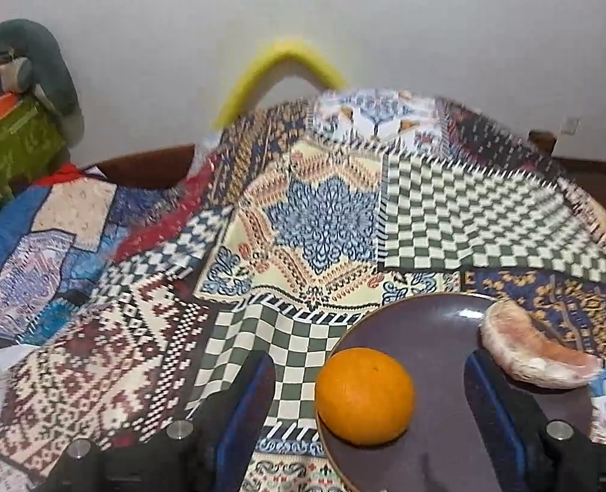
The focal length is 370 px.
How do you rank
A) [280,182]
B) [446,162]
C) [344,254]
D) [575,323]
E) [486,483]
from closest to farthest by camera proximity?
[486,483], [575,323], [344,254], [280,182], [446,162]

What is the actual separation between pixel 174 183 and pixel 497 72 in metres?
1.228

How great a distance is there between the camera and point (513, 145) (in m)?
0.490

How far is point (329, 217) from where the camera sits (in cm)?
40.0

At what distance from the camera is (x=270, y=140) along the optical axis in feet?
1.698

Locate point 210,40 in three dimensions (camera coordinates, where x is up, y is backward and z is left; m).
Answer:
(0.721, -1.146, 0.357)

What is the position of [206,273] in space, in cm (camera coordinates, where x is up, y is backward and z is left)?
(-2.4, -33.4, 9.0)

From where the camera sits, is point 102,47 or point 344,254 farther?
point 102,47

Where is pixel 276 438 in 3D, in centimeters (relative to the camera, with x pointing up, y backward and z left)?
(-12.5, -22.0, 2.2)

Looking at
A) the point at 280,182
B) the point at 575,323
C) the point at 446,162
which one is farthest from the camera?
the point at 446,162

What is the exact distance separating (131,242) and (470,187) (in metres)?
0.465

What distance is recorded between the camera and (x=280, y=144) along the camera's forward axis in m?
0.502

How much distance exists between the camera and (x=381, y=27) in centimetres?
111.8

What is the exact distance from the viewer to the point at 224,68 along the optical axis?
1225mm

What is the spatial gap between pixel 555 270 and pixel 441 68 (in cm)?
116.9

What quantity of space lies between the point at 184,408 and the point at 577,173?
195.1cm

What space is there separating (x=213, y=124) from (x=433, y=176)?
113.9 cm

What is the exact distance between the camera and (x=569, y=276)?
1.001 ft

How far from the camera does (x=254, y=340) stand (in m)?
0.266

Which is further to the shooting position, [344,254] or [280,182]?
[280,182]

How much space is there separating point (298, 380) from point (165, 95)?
1341mm

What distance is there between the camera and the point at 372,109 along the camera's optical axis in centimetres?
50.2

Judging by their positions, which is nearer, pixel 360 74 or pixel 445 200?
pixel 445 200
